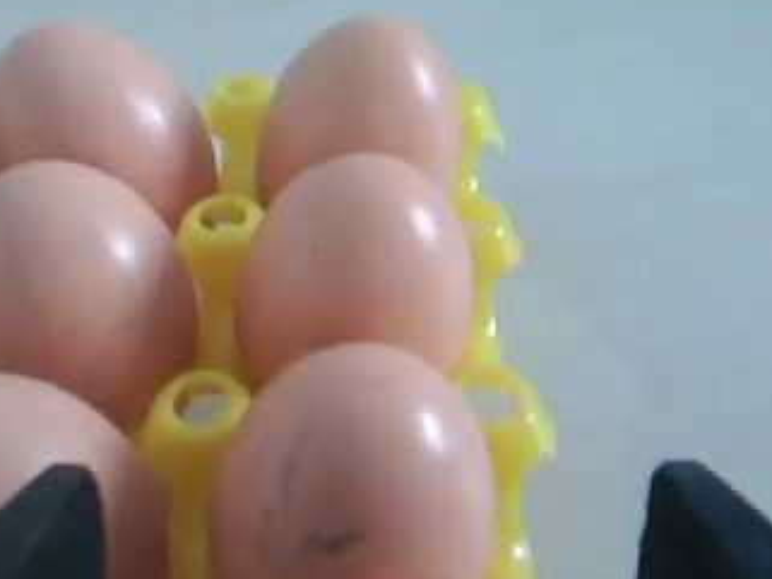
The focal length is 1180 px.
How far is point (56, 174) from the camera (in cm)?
21.1
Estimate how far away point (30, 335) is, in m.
0.198
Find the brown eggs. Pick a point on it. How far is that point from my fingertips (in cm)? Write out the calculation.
Where the fingertips would meet: pixel (376, 543), depth ≈ 12.0 cm
Brown eggs: pixel (349, 498), depth ≈ 16.3 cm
Forward = object depth − fingertip depth = 16.3 − 12.0 = 4.3 cm
Right of the fingertips ≈ -0.4 cm
Down from the fingertips ≈ 0.5 cm
Total distance = √(forward² + right² + down²) = √(4.3² + (-0.4)² + 0.5²) = 4.3 cm
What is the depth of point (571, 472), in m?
0.249
